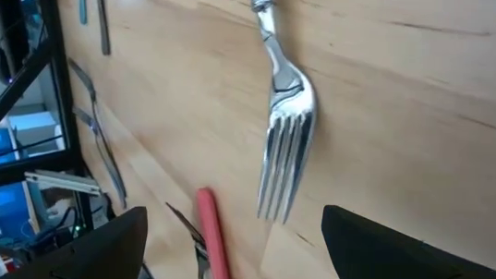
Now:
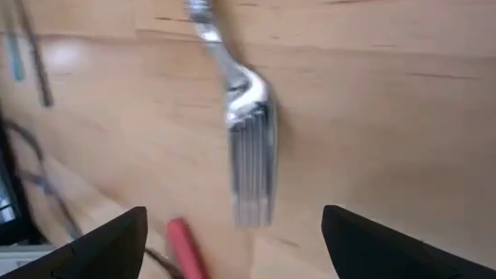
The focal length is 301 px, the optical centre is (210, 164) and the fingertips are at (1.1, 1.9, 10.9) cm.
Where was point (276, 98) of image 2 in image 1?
[319, 104]
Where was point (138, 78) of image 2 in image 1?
[192, 49]
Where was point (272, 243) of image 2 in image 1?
[286, 230]
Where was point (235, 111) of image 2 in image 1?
[277, 111]
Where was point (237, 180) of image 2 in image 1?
[267, 177]
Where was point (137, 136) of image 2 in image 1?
[182, 103]
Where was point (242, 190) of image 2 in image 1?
[268, 187]
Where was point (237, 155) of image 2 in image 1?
[271, 154]
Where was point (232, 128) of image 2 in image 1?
[271, 128]
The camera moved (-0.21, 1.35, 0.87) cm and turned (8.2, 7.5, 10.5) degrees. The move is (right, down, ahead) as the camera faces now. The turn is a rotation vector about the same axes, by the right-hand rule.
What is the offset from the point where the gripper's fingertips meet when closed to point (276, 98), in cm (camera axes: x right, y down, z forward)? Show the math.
Match in image 1: (319, 104)
Lens distortion: small
Corrected for the turn = (319, 104) rotated by (-8.2, -7.5, -10.5) degrees = (267, 135)
Shift in y = 135 - 98 = 37 px
Pixels from centre = 135 - 164 = -29 px
Depth = (focal length * move down - pixels from centre * move ahead) / shift = (301 * 1.35 - (-29) * 0.87) / 37 = (406.35 - (-25.23)) / 37 = 431.58 / 37 = 11.7 cm
Right of the camera = (x - centre x) * depth / focal length = (276 - 210) * 11.7 / 301 = 2.6 cm
Down from the camera = (y - centre y) * depth / focal length = (98 - 164) * 11.7 / 301 = -2.6 cm
Offset = (right, down, depth) - fingertips = (2.6, -2.6, 11.7) - (1.1, 1.9, 10.9) = (1.5, -4.5, 0.8) cm
Is that point where the fingertips would close? no
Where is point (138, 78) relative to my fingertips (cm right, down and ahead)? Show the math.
Match in image 1: (192, 49)
Lens distortion: small
Corrected for the turn = (192, 49) rotated by (-8.2, -7.5, -10.5) degrees = (137, 103)
Shift in y = 103 - 78 = 25 px
Pixels from centre = 103 - 164 = -61 px
Depth = (focal length * move down - pixels from centre * move ahead) / shift = (301 * 1.35 - (-61) * 0.87) / 25 = (406.35 - (-53.07)) / 25 = 459.42 / 25 = 18.4 cm
Right of the camera = (x - centre x) * depth / focal length = (138 - 210) * 18.4 / 301 = -4.4 cm
Down from the camera = (y - centre y) * depth / focal length = (78 - 164) * 18.4 / 301 = -5.3 cm
Offset = (right, down, depth) - fingertips = (-4.4, -5.3, 18.4) - (1.1, 1.9, 10.9) = (-5.5, -7.2, 7.5) cm
Is that point where the fingertips would close? no
